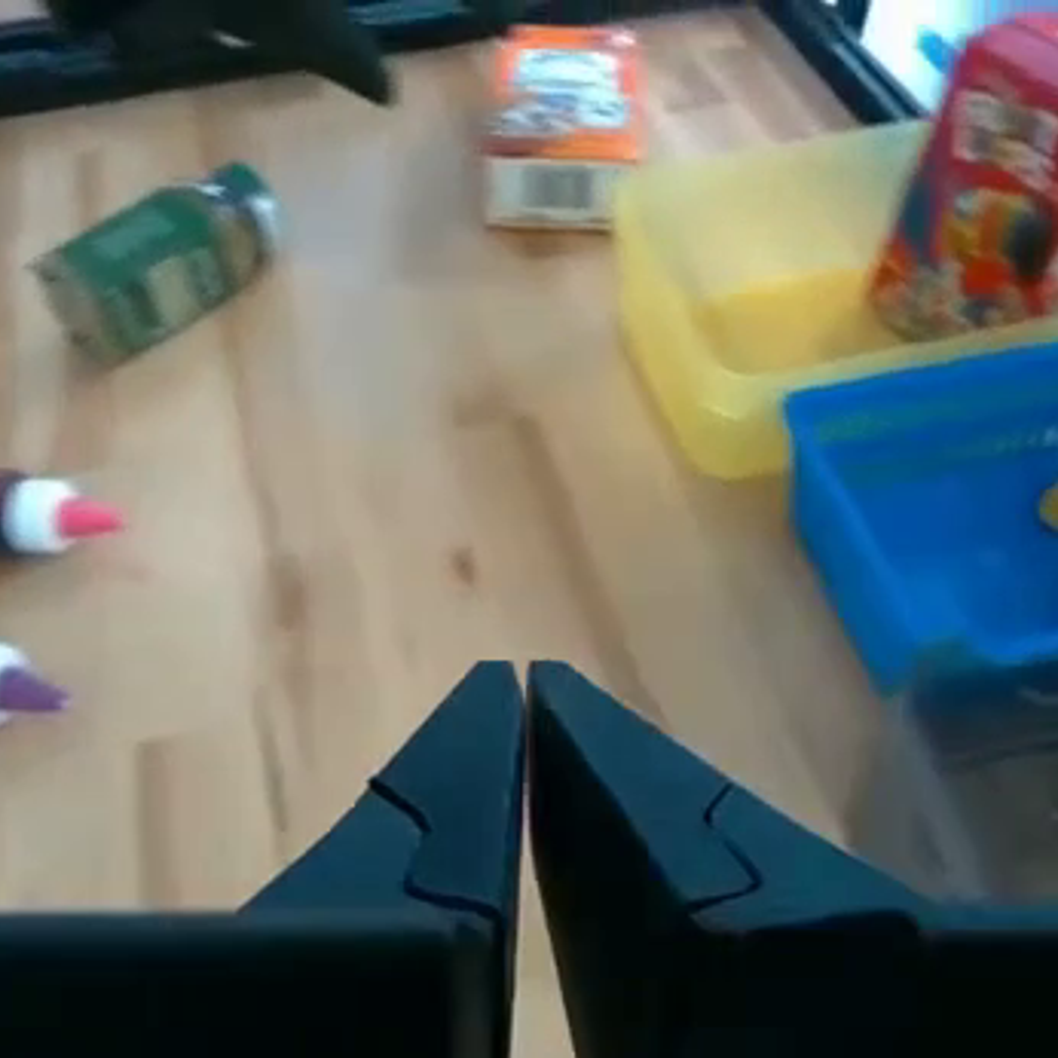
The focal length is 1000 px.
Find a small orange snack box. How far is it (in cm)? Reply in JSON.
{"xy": [564, 126], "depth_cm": 47.0}
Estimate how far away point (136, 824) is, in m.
0.32
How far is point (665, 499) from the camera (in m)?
0.39
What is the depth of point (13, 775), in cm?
33.5
